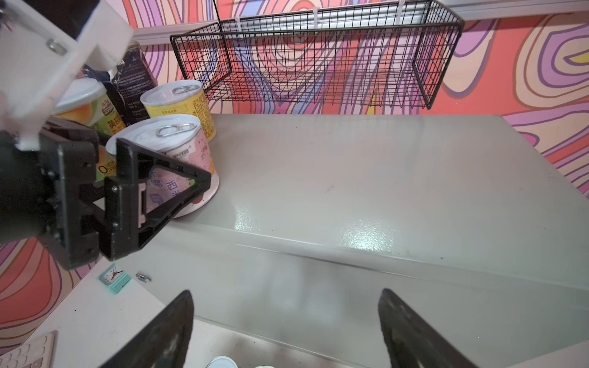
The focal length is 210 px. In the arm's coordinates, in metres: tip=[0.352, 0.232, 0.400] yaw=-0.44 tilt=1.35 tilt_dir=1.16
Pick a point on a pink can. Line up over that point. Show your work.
Pink can: pixel (172, 134)
Where the gripper would land: (287, 331)
Gap right in the image ≈ -0.089 m
Gap up in the image ≈ 0.121 m
Image right, in the arm's axes = (cos(yaw), sin(yaw)) = (cos(-0.44), sin(-0.44)) = (0.905, -0.426)
Image up, in the arm's axes = (-sin(yaw), cos(yaw)) = (0.426, 0.905)
Move = gap right × image right + gap up × image up = -0.089 × (0.905, -0.426) + 0.121 × (0.426, 0.905) = (-0.029, 0.147) m
Target = tip + move = (0.352, 0.232) + (-0.029, 0.147) = (0.323, 0.379) m
Length of the move = √((-0.029)² + 0.147²) = 0.150 m
Already lined up (within 0.02 m)? 0.150 ≥ 0.02, so no
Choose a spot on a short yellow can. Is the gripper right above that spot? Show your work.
Short yellow can: pixel (176, 97)
Where the gripper would land: (287, 331)
Gap right in the image ≈ -0.121 m
Gap up in the image ≈ 0.212 m
Image right, in the arm's axes = (cos(yaw), sin(yaw)) = (cos(-0.44), sin(-0.44)) = (0.905, -0.426)
Image up, in the arm's axes = (-sin(yaw), cos(yaw)) = (0.426, 0.905)
Move = gap right × image right + gap up × image up = -0.121 × (0.905, -0.426) + 0.212 × (0.426, 0.905) = (-0.019, 0.243) m
Target = tip + move = (0.352, 0.232) + (-0.019, 0.243) = (0.333, 0.475) m
Length of the move = √((-0.019)² + 0.243²) = 0.244 m
Lined up (within 0.02 m)? 0.244 ≥ 0.02, so no
